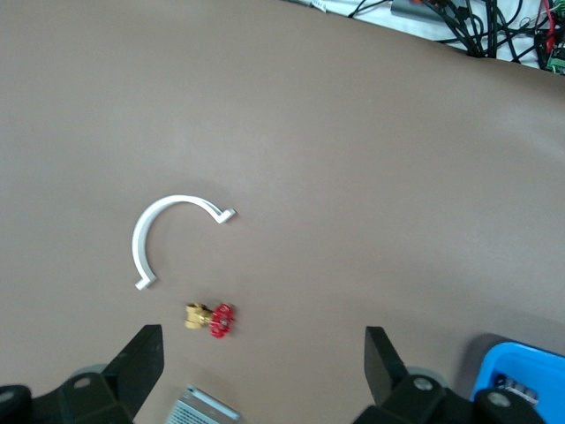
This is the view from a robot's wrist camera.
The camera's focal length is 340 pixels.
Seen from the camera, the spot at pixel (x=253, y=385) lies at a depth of 0.552 meters.
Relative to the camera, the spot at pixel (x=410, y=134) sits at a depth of 0.521 meters.
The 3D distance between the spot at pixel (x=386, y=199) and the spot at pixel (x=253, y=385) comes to 0.366 meters.
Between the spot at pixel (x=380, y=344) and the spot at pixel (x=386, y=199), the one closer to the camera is the spot at pixel (x=380, y=344).
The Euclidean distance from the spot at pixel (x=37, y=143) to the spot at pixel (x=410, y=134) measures 0.630 meters.
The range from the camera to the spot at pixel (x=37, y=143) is 0.595 meters.
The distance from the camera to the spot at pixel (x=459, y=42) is 0.518 meters.
